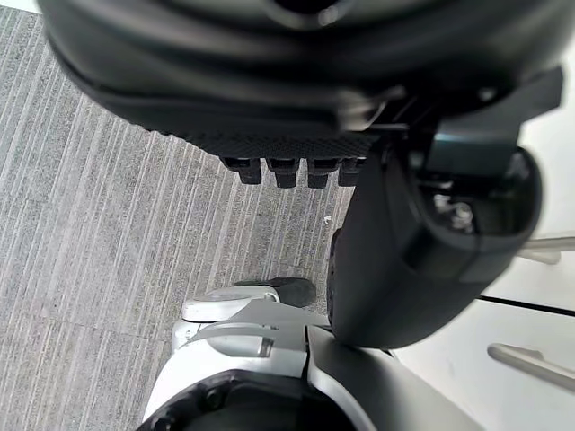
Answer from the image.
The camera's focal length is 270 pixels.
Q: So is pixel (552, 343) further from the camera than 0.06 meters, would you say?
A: yes
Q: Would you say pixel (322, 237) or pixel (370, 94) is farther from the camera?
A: pixel (322, 237)
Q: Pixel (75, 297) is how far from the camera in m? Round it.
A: 0.56
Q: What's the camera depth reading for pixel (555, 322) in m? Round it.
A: 0.15
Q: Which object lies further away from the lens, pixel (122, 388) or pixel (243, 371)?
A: pixel (122, 388)
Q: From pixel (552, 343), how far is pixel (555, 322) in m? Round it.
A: 0.01
